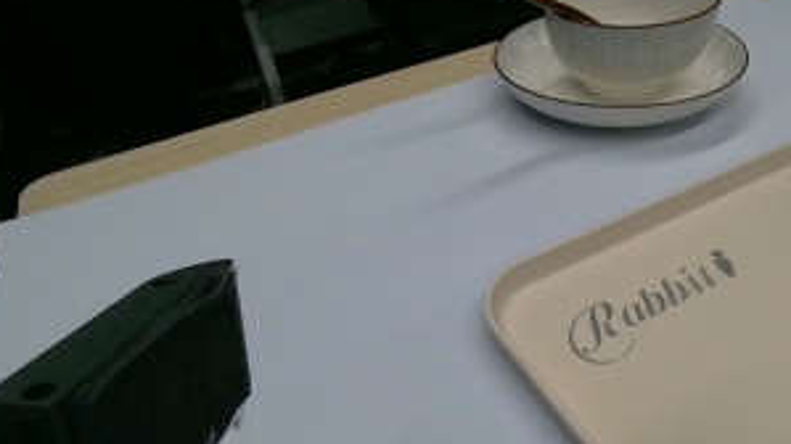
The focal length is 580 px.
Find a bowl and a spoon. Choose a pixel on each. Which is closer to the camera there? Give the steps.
Bowl: at (654, 6), depth: about 41.8 cm
Spoon: at (548, 6), depth: about 35.3 cm
Compare the depths: 35.3 < 41.8
Answer: spoon
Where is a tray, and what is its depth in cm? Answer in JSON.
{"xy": [649, 321], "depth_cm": 26.6}
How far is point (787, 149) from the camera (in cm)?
34.5
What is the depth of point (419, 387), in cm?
25.0
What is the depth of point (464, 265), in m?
0.31
